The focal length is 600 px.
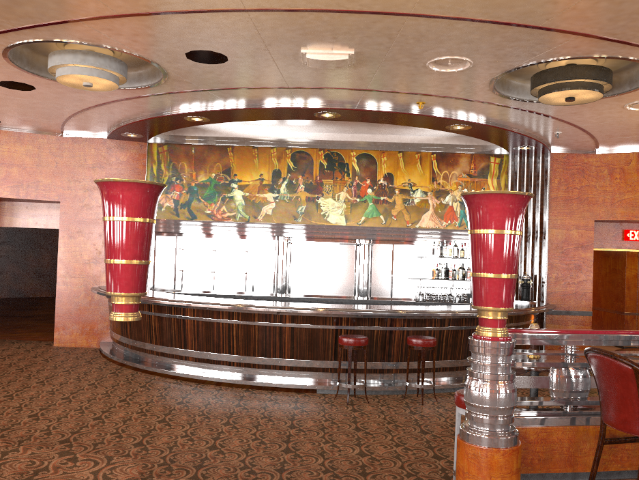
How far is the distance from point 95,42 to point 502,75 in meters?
4.05

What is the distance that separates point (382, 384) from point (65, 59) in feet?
17.0

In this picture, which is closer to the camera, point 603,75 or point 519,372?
point 603,75

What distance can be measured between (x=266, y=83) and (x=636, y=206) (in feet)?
21.6

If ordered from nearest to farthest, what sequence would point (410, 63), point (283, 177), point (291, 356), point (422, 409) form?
1. point (410, 63)
2. point (422, 409)
3. point (291, 356)
4. point (283, 177)

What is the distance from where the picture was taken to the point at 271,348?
7563 mm

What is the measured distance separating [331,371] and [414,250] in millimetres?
3767

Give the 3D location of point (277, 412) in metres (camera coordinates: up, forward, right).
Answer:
(-1.83, 6.38, -0.45)

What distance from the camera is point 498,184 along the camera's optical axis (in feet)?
34.3

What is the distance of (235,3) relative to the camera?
4.71m

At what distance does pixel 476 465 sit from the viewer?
3.10 m

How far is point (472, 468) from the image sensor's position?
10.2ft

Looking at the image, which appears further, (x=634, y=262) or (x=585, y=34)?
(x=634, y=262)

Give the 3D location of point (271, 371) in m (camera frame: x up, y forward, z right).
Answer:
(-1.65, 7.62, -0.61)

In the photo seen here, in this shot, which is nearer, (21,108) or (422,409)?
(422,409)

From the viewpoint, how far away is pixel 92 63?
6.15 metres

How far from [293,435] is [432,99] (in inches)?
166

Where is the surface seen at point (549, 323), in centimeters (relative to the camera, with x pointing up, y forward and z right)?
(-139, 1009, 382)

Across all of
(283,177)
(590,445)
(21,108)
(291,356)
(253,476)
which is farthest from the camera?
(283,177)

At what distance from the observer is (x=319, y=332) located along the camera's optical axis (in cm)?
749

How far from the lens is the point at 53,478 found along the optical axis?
3.27 meters

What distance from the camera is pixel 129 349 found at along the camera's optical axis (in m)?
8.88

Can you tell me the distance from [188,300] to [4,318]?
8757 millimetres
